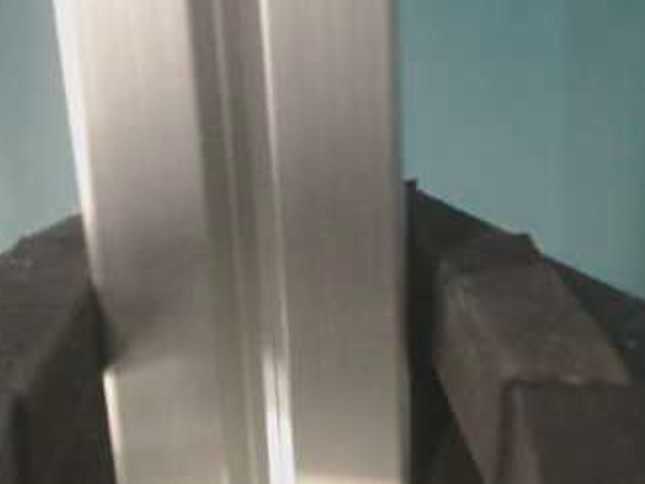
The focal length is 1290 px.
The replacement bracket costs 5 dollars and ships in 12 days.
What's the range from the camera to the spot at (92, 60)? Answer in centimeters.
11.1

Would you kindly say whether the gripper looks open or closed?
Open, with its jaws apart

What distance is the rail at (235, 110) from the camera at? Answer in centimeters.
11.7

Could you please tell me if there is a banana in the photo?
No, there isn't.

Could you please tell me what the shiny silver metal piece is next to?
The silver metal piece is next to dark, blocky parts on its left and right.

how far away is the spot at (212, 355) from the camera in this shot
Answer in centimeters.
12.1

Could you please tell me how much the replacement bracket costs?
5 dollars

Straight-line distance, the rail at (235, 110) to the spot at (124, 66)? Answer in centimeters.
1.1

